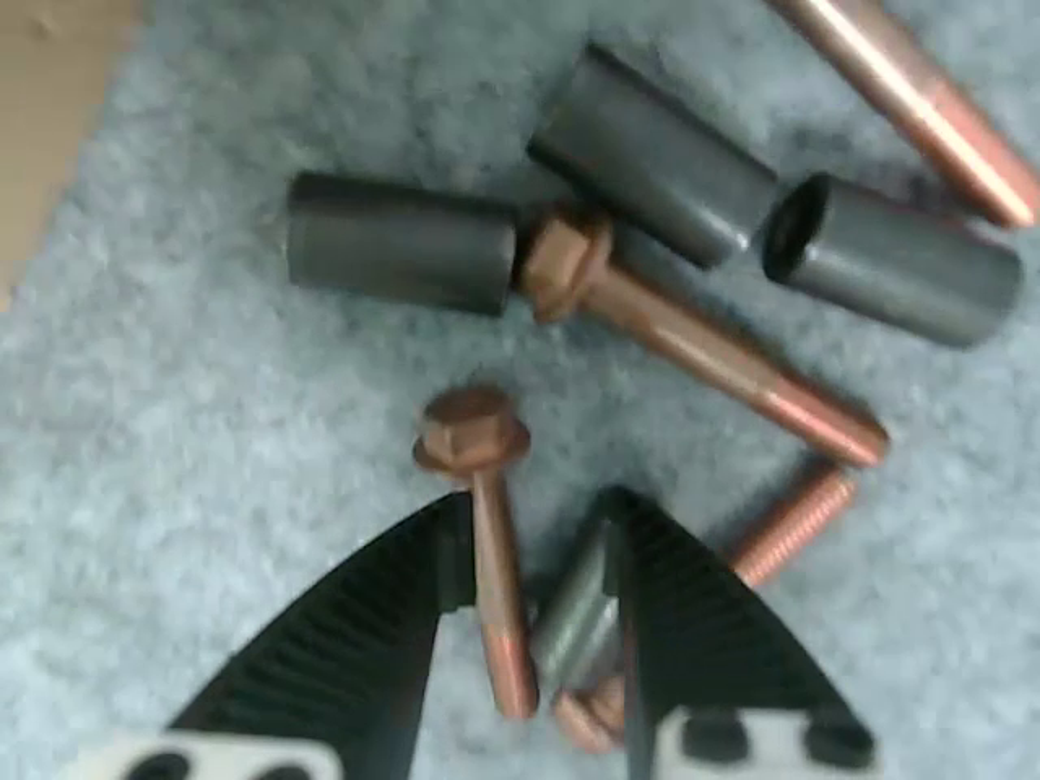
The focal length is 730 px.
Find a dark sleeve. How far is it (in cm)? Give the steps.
Pixel: (403, 246)
Edge pixels: (288, 224), (514, 261)
Apparent size = sqrt((514 - 288)^2 + (261 - 224)^2) = 229 px
Actual size: about 3.4 cm
Distance from the camera = focal length * actual size / apparent size = 730 * 3.4 / 229 = 10.8 cm
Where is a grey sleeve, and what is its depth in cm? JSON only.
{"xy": [571, 626], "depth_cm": 13.6}
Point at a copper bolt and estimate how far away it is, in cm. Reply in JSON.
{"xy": [493, 567], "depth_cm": 13.8}
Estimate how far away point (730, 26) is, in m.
0.113
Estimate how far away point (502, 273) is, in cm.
11.0
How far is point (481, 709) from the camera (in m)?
0.163
